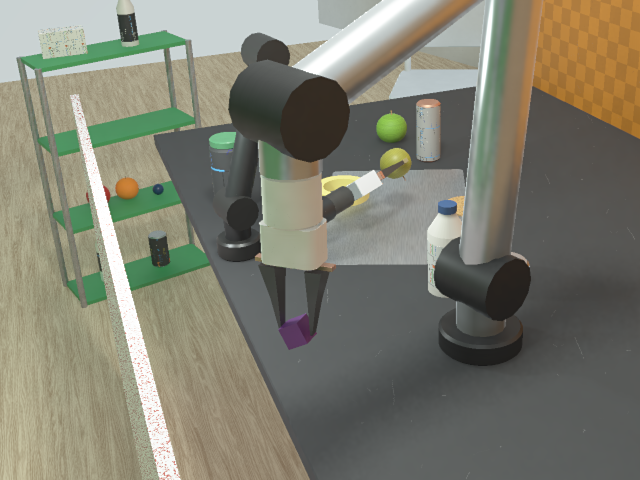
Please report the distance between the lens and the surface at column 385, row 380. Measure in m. It's roughly 1.26 m from the lens.
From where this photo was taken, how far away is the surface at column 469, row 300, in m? 1.25 m.
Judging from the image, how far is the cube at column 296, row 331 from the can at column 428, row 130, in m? approx 1.00 m
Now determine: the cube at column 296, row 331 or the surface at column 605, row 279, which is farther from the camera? The surface at column 605, row 279, it's more distant.
